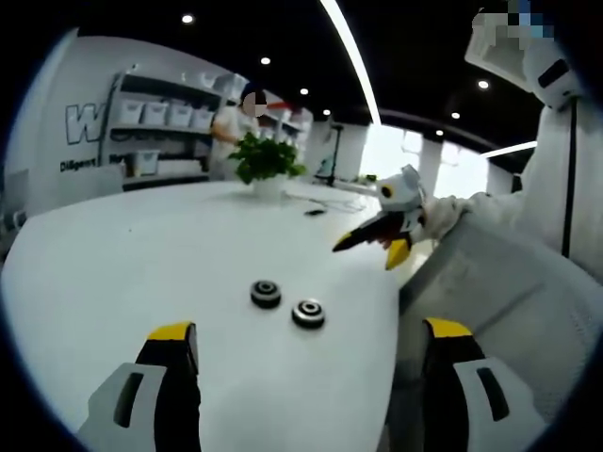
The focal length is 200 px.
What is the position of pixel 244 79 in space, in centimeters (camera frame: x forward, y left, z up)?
(227.5, 93.0, 229.1)

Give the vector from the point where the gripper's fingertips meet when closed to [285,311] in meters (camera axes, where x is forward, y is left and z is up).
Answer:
(0.136, 0.032, -0.047)

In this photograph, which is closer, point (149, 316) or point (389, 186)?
point (149, 316)

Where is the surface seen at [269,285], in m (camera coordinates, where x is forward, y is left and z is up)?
(0.267, 0.050, -0.075)

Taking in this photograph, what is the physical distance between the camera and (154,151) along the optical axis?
5.431 ft

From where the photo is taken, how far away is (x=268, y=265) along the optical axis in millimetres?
359

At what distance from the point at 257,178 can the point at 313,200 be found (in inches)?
13.91

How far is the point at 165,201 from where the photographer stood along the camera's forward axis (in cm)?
63.6

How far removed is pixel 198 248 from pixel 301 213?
1.518 feet

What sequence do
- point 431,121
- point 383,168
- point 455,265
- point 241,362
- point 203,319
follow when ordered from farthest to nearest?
point 383,168 > point 431,121 > point 455,265 > point 203,319 > point 241,362

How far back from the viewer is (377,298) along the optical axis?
1.018 feet

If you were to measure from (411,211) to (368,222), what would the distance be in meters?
0.084

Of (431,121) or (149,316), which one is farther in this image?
(431,121)

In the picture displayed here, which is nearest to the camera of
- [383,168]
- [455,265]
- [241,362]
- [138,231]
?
[241,362]

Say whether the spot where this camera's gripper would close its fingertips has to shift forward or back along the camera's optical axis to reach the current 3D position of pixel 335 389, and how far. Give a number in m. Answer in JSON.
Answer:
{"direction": "forward", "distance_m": 0.032}

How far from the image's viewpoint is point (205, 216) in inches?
21.88

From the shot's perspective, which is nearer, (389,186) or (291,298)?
(291,298)

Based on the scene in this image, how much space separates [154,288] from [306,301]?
223 mm

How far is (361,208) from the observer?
3.608 ft

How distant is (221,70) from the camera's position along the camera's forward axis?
2188 mm

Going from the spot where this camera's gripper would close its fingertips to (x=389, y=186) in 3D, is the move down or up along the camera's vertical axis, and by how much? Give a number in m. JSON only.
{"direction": "up", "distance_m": 0.135}

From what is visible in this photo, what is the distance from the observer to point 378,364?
179mm

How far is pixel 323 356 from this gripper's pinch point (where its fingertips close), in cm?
10.7

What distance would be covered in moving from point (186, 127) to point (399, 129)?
15.624 ft

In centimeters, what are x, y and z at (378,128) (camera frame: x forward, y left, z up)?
(444.4, -185.5, 265.6)

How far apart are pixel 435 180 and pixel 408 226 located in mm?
5156

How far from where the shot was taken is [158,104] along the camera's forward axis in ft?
4.350
